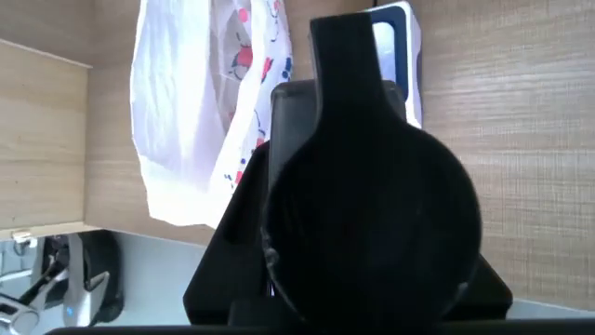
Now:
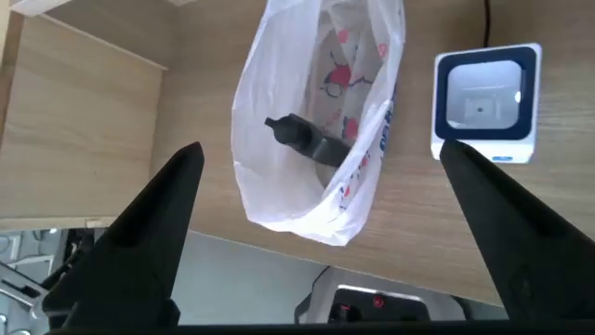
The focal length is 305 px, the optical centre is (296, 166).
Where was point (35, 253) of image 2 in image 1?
[17, 269]
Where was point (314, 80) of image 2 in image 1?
[222, 64]
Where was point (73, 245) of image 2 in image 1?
[51, 257]
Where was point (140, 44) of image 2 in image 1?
[55, 42]
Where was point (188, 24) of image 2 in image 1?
[108, 18]
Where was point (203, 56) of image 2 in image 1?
[124, 50]
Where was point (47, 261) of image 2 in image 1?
[29, 276]
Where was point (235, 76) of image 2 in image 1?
hidden
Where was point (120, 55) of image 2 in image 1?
[32, 56]
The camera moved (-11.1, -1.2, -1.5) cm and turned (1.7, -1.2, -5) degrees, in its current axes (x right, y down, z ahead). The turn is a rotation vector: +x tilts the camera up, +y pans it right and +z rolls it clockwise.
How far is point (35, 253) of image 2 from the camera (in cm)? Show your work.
Match in image 1: (17, 269)
Lens distortion: small
With the camera's turn undone = (17, 269) rotated by (-1.7, 1.2, 5) degrees = (18, 253)
Parallax in x = 18 - 35 = -17 px
Pixels from centre = 18 - 296 = -278 px
Depth = (focal length * move right - pixels from centre * move ahead) / parallax = (305 * (-11.1) - (-278) * (-1.5)) / (-17) = (-3385.5 - 417) / (-17) = -3802.5 / (-17) = 223.7 cm
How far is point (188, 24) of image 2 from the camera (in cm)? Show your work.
Match in image 1: (108, 18)
Lens distortion: small
With the camera's turn undone = (108, 18) rotated by (-1.7, 1.2, 5) degrees = (132, 16)
Parallax in x = 132 - 188 = -56 px
Pixels from centre = 132 - 296 = -164 px
Depth = (focal length * move right - pixels from centre * move ahead) / parallax = (305 * (-11.1) - (-164) * (-1.5)) / (-56) = (-3385.5 - 246) / (-56) = -3631.5 / (-56) = 64.8 cm
